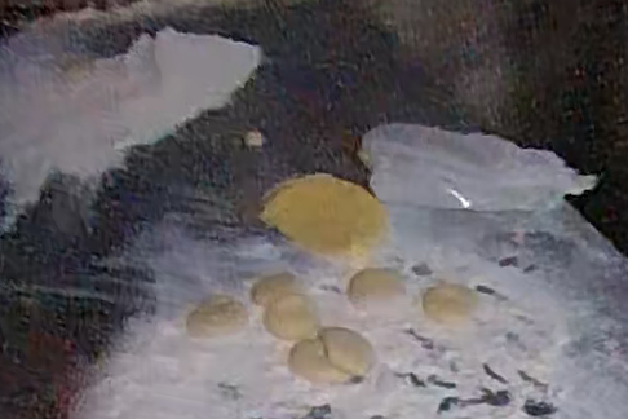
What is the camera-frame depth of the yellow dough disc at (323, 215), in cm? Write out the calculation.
Opposite edges: (267, 194), (384, 236)
Real span parallel to the image plane ≈ 12.8 cm
Apparent span = √((384 - 267)² + (236 - 194)²) = 124 px
Focal length ≈ 870 px
Distance = focal length · real span / apparent span = 870 · 12.8 / 124 = 89.8 cm
